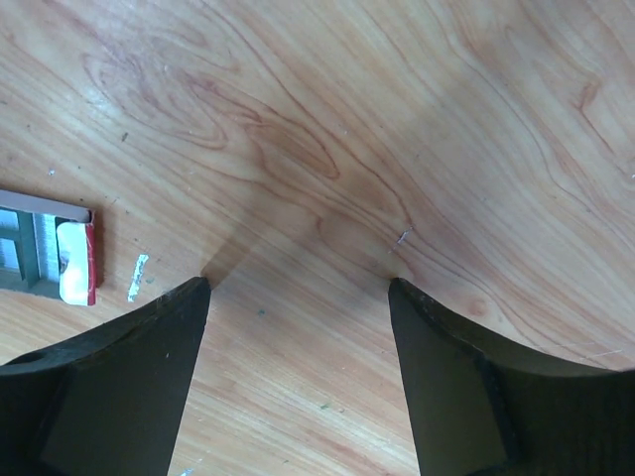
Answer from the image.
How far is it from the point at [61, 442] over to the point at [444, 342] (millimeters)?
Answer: 77
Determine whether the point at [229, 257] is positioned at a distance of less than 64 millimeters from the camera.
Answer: no
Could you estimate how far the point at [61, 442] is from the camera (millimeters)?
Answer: 65
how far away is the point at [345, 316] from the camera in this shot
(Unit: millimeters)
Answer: 159
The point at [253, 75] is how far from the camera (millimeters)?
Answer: 112
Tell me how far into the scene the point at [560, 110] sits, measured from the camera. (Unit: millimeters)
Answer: 115
